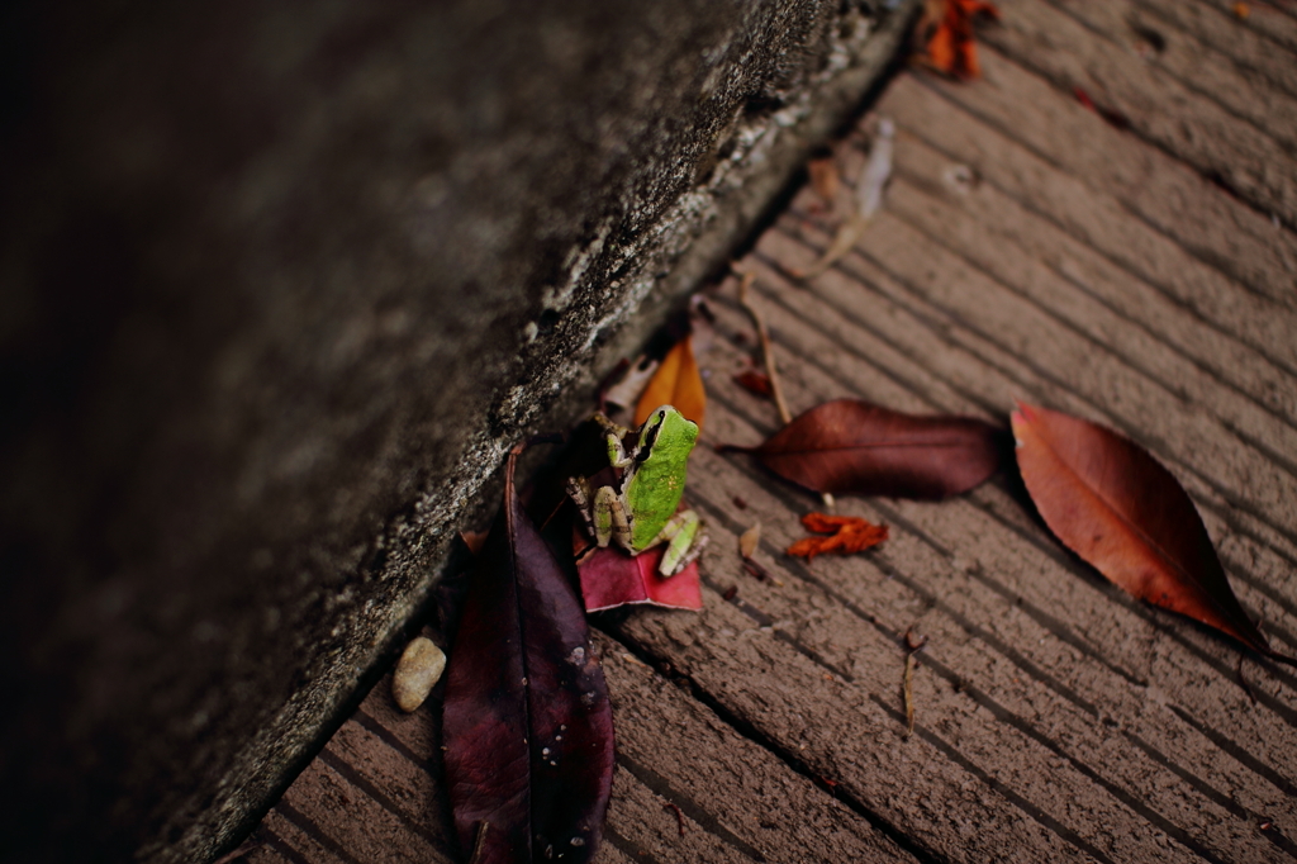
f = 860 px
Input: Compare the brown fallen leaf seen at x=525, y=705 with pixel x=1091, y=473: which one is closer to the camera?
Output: brown fallen leaf seen at x=525, y=705
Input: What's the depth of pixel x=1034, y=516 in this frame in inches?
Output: 7.6
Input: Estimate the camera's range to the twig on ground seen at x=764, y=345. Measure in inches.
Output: 8.0
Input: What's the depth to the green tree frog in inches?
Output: 6.7
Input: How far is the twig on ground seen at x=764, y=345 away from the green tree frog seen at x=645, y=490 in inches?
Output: 2.1
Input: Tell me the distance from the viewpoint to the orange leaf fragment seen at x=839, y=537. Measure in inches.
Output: 7.3
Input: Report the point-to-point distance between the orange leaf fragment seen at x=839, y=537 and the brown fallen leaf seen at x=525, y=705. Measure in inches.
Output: 3.0
